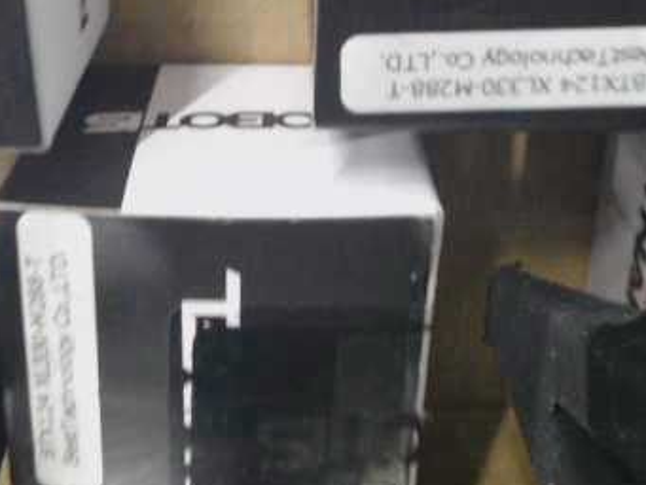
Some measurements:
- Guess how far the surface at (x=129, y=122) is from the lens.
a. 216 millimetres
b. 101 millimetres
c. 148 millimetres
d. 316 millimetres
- c.
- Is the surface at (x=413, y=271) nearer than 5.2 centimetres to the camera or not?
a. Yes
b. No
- b.
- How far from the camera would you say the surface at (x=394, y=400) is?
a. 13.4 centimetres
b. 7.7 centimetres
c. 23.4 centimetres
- a.
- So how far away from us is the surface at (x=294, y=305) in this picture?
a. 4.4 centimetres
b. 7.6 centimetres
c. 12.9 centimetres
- c.
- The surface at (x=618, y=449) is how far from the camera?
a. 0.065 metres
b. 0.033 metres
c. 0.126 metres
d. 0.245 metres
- c.
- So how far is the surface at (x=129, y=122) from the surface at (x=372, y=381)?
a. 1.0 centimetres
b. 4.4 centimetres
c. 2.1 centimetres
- b.
